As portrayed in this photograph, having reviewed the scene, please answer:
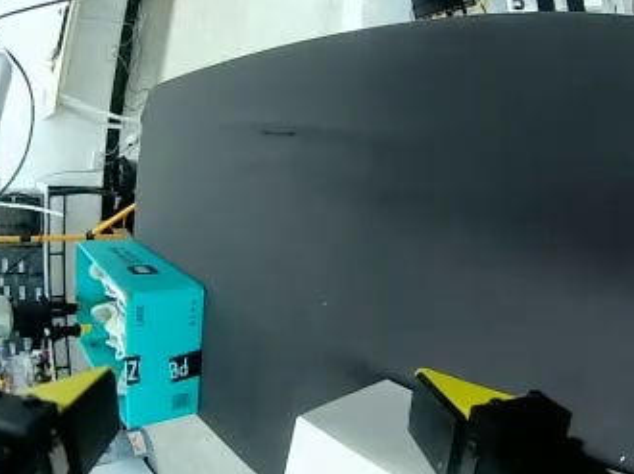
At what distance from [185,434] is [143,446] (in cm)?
85.3

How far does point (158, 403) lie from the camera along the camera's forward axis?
688 mm

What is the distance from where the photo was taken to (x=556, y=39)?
0.963ft

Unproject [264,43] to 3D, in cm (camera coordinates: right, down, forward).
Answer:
(-23.6, -94.7, 180.1)

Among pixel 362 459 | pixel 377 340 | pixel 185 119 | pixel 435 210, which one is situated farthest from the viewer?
pixel 185 119

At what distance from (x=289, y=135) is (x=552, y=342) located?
418 millimetres

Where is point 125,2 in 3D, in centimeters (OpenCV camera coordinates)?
(-168.2, -216.7, 294.4)

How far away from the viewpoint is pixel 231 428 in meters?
0.676

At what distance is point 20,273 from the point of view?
2.381 meters

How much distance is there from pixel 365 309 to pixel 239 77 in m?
0.427

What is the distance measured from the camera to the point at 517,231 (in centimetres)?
34.0

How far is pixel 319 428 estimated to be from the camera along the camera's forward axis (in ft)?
1.056

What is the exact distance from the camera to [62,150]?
2816 millimetres

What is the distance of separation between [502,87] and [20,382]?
4.058m

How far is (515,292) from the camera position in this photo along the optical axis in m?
0.342

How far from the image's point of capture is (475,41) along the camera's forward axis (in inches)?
13.89

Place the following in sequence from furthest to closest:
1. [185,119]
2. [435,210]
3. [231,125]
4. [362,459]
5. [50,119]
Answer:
[50,119], [185,119], [231,125], [435,210], [362,459]

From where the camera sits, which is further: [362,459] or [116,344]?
[116,344]

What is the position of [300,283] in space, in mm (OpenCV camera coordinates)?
(-21, 62, 542)

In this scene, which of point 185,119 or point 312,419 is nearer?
point 312,419

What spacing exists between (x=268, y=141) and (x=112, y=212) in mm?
3079

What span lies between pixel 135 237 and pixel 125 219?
6.484ft

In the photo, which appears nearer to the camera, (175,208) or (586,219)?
(586,219)
